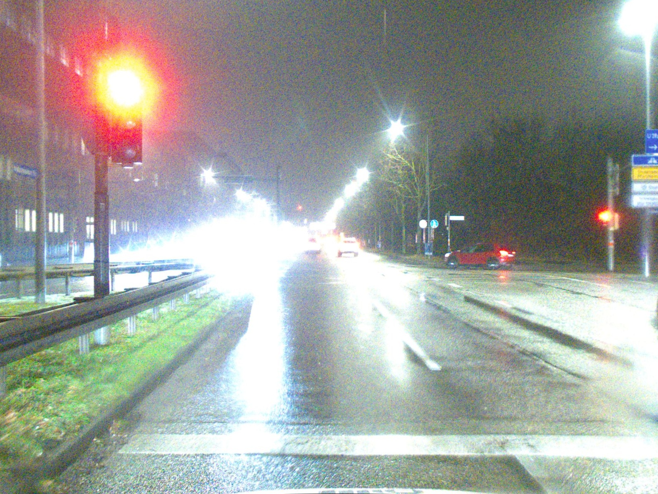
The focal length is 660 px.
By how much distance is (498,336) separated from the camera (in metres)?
11.1

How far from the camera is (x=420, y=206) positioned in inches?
2084

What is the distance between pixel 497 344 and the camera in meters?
10.3

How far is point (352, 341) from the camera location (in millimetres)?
10535

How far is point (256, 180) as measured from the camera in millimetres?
45509

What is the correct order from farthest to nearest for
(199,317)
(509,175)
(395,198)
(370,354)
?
(509,175) > (395,198) > (199,317) > (370,354)

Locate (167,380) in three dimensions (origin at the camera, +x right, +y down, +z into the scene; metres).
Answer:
(-1.76, 1.38, 7.27)

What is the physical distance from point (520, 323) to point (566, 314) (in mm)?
2304

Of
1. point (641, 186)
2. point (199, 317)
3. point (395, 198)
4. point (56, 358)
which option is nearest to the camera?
point (56, 358)

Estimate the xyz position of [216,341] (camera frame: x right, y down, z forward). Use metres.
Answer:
(-1.76, 1.40, 10.40)

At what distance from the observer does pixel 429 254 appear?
5282 cm

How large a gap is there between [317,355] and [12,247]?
49743 millimetres

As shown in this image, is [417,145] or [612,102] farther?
[417,145]

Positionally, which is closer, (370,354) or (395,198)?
(370,354)

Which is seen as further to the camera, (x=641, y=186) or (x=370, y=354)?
(x=641, y=186)

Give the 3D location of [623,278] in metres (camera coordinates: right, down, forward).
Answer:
(10.97, 1.14, 24.64)

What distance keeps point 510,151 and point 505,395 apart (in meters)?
65.6

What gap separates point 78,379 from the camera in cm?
609

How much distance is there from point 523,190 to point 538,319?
5303cm

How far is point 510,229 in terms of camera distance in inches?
2434

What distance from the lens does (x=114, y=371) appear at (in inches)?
265

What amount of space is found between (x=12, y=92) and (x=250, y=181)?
2176 centimetres

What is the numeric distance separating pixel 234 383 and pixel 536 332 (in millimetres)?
6181
